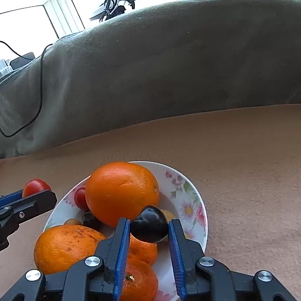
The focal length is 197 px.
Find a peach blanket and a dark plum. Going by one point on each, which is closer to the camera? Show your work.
Peach blanket: pixel (287, 181), depth ≈ 17.2 cm
Dark plum: pixel (149, 228), depth ≈ 11.6 cm
Comparison: 11.6 < 17.2
Closer to the camera: dark plum
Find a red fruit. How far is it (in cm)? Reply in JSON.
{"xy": [36, 186], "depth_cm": 16.1}
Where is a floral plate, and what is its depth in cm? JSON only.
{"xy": [195, 203], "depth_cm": 16.6}
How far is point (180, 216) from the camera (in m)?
0.176
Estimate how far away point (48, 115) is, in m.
0.308
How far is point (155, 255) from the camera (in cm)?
15.4
